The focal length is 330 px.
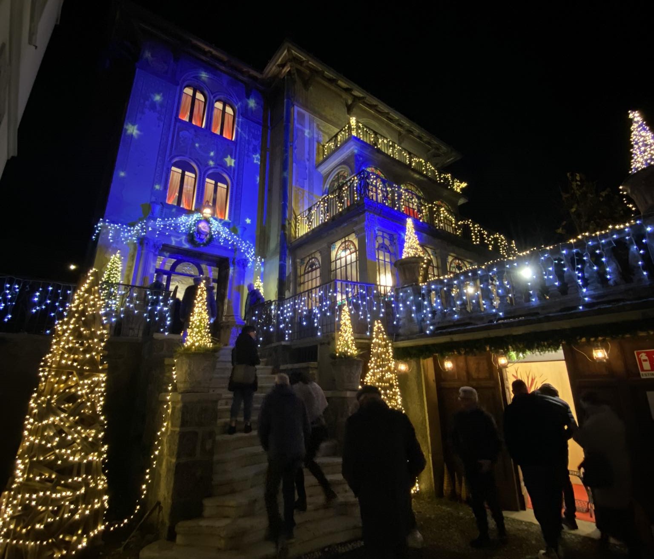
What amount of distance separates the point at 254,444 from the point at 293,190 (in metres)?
11.0

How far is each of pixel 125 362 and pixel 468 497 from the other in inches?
279

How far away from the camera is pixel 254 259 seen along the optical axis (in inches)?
557

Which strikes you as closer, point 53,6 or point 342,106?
point 53,6

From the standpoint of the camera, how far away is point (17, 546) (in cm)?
387

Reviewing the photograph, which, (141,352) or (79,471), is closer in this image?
(79,471)

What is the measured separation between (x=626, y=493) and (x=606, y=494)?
0.22 meters

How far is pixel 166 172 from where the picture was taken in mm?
12586

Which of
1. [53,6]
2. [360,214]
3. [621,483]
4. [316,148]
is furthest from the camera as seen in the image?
[316,148]

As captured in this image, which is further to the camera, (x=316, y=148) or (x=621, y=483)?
(x=316, y=148)

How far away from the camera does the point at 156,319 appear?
345 inches

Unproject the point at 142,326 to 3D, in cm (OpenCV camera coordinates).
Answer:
(-473, 121, 846)

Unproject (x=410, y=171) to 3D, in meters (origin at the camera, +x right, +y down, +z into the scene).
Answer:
(4.03, -5.20, 15.85)

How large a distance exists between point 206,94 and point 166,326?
1122cm

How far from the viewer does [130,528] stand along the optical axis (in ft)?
16.7

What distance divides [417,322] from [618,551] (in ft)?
15.2

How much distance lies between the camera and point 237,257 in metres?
13.5

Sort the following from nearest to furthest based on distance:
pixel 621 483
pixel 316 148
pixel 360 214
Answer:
1. pixel 621 483
2. pixel 360 214
3. pixel 316 148

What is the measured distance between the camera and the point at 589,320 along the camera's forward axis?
17.3ft

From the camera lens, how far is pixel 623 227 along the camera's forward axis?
5340mm

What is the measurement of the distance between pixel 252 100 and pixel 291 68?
235 cm

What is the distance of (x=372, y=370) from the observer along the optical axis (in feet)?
22.7

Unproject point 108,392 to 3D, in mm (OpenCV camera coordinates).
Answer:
(-4435, 2293, 6695)
